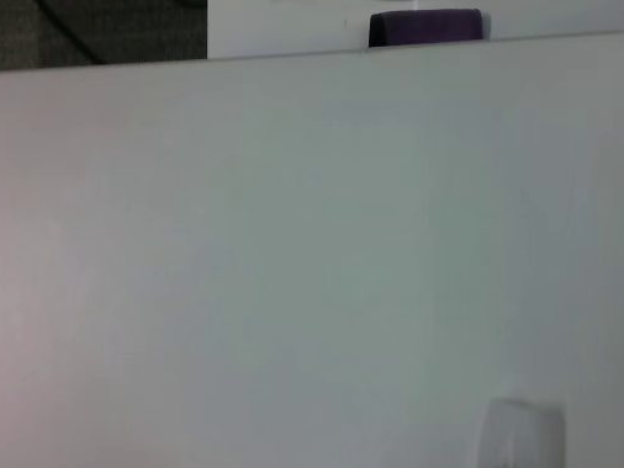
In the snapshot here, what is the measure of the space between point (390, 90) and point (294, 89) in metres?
0.028

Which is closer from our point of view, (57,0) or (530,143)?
(530,143)

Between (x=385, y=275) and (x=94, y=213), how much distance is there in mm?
91

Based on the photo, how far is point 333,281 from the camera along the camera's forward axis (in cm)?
21.6

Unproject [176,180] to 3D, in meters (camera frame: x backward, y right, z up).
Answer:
(-0.226, -0.041, 0.016)

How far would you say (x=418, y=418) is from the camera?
0.209 m

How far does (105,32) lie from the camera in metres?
1.166

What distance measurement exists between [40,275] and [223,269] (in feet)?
0.190

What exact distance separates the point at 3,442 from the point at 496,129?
17.4 cm

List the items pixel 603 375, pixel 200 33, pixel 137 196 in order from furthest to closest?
pixel 200 33 > pixel 137 196 > pixel 603 375

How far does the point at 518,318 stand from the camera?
20.7 centimetres

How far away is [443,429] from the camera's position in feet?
0.682

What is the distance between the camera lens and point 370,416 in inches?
8.30

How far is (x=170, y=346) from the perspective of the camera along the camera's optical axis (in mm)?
223

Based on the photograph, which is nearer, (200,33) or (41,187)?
(41,187)

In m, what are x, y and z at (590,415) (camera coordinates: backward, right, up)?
(-0.202, 0.075, -0.049)

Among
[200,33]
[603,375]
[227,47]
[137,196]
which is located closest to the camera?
[603,375]

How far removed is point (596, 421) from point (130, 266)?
13.9 centimetres

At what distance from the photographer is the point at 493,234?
21.0 centimetres

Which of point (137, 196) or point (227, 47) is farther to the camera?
point (227, 47)

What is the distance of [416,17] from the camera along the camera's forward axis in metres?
0.761

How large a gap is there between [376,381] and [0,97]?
0.145 meters

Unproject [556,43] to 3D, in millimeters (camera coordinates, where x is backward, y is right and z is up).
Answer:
(-212, 68, 53)
